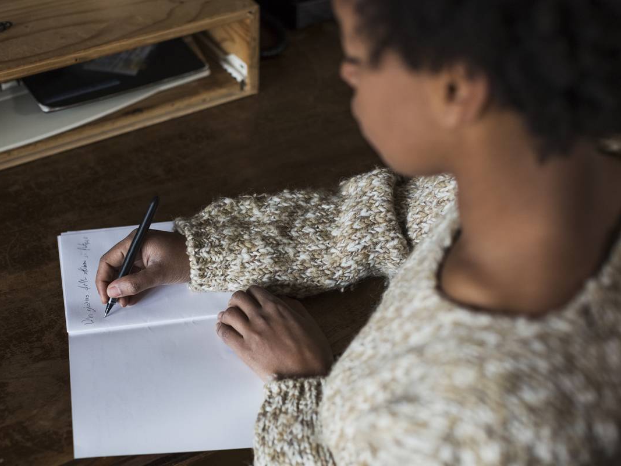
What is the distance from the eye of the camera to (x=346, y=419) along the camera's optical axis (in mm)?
547

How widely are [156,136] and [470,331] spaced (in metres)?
0.63

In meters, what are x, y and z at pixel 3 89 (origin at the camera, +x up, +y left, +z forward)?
(0.21, 0.44, 1.00)

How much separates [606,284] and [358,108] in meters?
0.20

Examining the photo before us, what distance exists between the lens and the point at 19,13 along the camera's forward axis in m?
0.92

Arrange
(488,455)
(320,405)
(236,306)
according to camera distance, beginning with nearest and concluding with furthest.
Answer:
(488,455) → (320,405) → (236,306)

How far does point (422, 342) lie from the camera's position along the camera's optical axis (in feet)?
1.60

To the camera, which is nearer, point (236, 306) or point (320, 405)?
point (320, 405)

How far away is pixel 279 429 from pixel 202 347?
143mm

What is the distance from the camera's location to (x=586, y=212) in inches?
17.8

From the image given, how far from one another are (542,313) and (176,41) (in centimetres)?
79

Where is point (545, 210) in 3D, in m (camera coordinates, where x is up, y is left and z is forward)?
(0.01, -0.15, 0.44)

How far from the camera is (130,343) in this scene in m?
0.72

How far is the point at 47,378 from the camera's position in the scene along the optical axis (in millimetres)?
687

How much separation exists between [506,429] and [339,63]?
30.9 inches

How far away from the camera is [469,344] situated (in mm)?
445

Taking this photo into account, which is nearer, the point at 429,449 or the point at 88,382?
the point at 429,449

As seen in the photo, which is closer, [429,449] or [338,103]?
[429,449]

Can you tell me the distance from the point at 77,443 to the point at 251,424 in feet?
0.53

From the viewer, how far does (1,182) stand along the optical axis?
88cm

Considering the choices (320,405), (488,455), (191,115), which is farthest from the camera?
(191,115)

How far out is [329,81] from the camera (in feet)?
3.49

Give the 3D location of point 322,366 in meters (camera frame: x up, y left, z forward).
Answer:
(-0.13, -0.01, 0.69)
